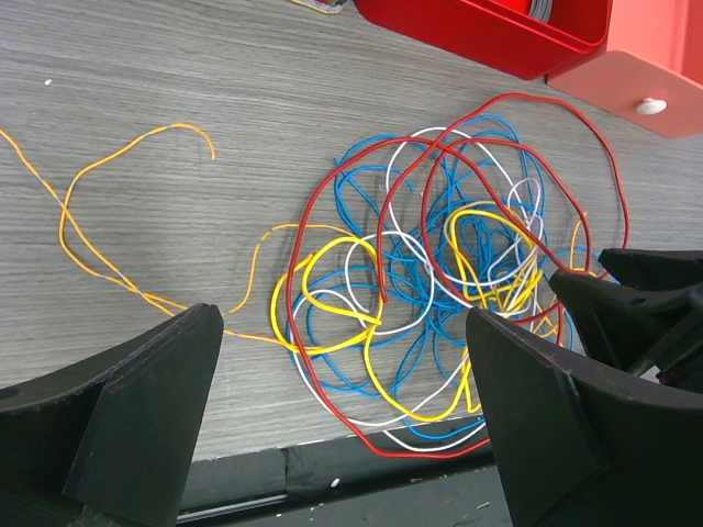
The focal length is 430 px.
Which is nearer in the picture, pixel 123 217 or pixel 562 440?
pixel 562 440

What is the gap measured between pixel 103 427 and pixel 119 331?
183mm

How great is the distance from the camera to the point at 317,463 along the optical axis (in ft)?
1.000

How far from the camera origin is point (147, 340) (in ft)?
0.346

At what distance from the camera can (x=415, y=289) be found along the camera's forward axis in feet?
1.009

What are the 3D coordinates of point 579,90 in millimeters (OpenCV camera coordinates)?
(196, -152, 370)

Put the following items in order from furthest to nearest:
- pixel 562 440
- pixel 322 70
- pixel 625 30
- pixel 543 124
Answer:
pixel 625 30 → pixel 543 124 → pixel 322 70 → pixel 562 440

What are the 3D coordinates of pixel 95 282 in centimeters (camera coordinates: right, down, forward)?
(-14.2, 0.9, 23.6)

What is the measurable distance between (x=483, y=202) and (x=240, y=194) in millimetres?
176

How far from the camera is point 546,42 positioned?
303 millimetres

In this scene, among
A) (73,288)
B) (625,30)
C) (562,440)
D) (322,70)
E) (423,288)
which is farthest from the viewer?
(625,30)

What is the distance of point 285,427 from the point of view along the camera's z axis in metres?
0.278

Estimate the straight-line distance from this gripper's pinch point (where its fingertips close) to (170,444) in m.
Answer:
0.065

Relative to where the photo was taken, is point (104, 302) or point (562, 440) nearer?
point (562, 440)

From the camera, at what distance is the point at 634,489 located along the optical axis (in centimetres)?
6.5

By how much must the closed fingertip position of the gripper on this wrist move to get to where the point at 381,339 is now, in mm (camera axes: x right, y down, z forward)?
(24, 34, 157)

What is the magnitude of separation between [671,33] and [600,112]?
0.142 metres

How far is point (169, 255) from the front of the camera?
251 millimetres

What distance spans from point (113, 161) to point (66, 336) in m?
0.099

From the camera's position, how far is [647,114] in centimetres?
37.8

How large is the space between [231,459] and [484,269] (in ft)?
0.719

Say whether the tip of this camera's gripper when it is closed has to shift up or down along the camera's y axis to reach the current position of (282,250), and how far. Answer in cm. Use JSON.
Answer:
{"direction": "up", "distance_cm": 2.8}

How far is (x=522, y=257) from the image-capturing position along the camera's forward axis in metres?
0.349

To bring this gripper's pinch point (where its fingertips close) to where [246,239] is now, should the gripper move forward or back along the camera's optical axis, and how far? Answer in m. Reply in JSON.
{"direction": "forward", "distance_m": 0.119}

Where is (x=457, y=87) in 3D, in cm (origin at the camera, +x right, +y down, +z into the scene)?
(8.1, -13.8, 33.3)

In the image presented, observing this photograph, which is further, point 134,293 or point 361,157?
point 361,157

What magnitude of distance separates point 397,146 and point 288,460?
234 mm
